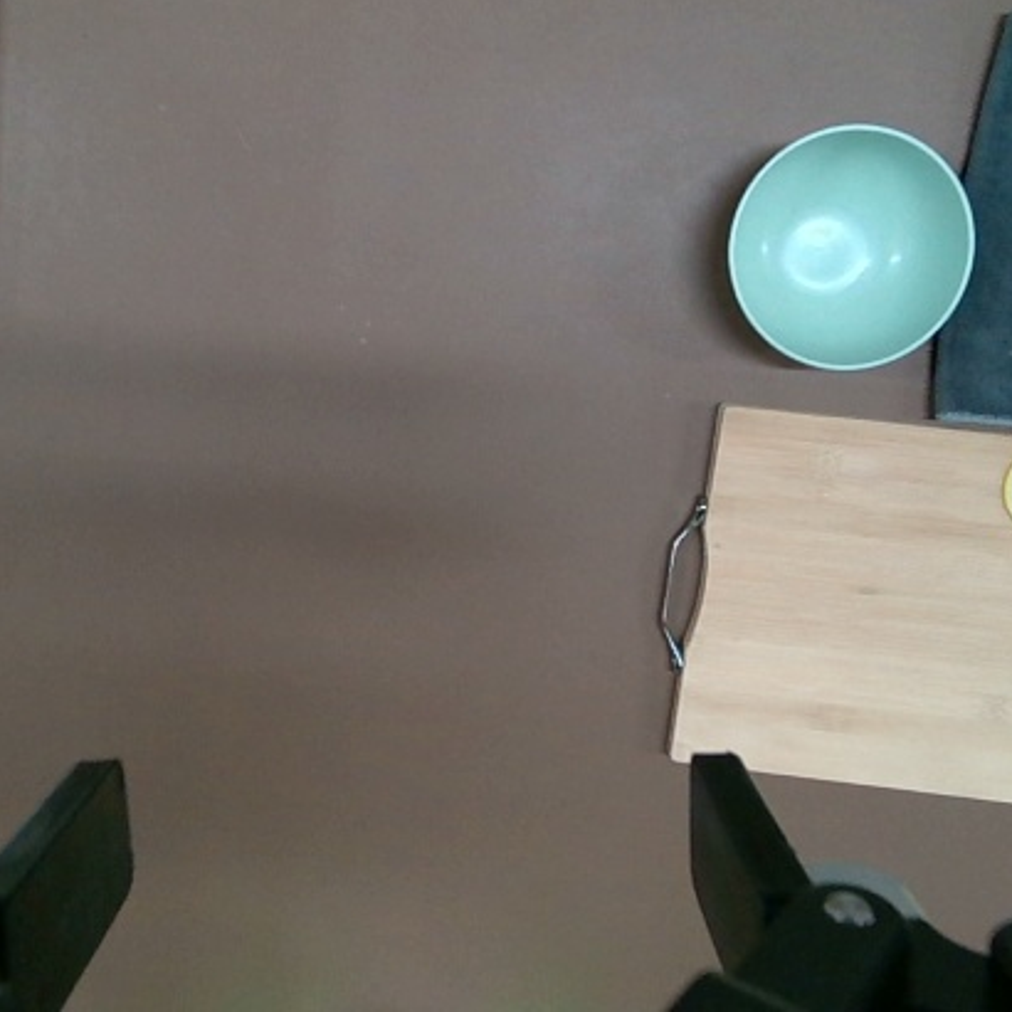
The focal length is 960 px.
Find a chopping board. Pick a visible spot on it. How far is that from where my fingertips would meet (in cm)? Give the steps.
Where the fingertips would meet: at (411, 771), depth ≈ 16.4 cm
Chopping board: at (882, 635), depth ≈ 59.9 cm
Forward = object depth − fingertip depth = 59.9 − 16.4 = 43.5 cm
Right of the fingertips ≈ 26.7 cm
Down from the fingertips ≈ 7.4 cm
Straight-line distance = √(forward² + right² + down²) = √(43.5² + 26.7² + 7.4²) = 51.6 cm
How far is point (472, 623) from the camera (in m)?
0.624
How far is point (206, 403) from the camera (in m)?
0.612
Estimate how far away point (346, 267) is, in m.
0.593
